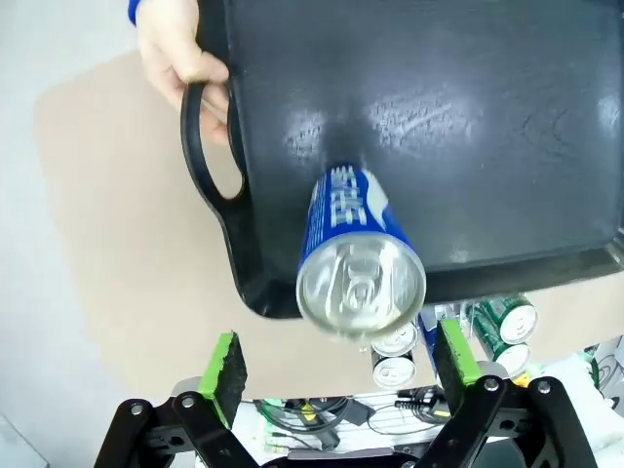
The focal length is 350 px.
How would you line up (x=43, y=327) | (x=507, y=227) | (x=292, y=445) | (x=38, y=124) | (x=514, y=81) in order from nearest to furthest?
(x=514, y=81)
(x=507, y=227)
(x=38, y=124)
(x=292, y=445)
(x=43, y=327)

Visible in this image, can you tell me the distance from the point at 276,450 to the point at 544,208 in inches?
30.77

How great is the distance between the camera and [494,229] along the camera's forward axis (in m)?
0.294

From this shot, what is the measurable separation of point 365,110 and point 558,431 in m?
0.253

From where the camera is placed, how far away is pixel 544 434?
7.1 cm

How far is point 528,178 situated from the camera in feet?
0.897

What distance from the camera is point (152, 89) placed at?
16.48 inches

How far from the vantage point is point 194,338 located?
55.3 centimetres

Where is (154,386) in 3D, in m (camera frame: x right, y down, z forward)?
(-0.307, 0.290, 0.604)

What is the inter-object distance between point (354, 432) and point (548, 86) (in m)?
0.834

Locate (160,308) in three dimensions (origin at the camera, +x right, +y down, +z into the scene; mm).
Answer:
(-248, 115, 538)

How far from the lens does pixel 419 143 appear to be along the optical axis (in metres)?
0.273

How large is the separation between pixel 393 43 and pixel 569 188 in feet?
0.696

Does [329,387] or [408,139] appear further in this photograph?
[329,387]

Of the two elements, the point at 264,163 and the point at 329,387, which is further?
the point at 329,387

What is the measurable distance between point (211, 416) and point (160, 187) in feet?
1.425

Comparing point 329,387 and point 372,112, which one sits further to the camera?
point 329,387

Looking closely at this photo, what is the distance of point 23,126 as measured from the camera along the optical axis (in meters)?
0.446

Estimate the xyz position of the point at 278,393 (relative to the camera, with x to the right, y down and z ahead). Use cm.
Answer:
(-5.8, 27.3, 58.1)

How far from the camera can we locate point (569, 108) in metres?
0.245

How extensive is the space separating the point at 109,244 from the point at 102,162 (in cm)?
13.2

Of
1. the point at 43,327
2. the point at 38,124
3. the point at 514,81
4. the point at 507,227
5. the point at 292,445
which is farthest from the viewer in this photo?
the point at 43,327

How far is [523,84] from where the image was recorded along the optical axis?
0.245 metres
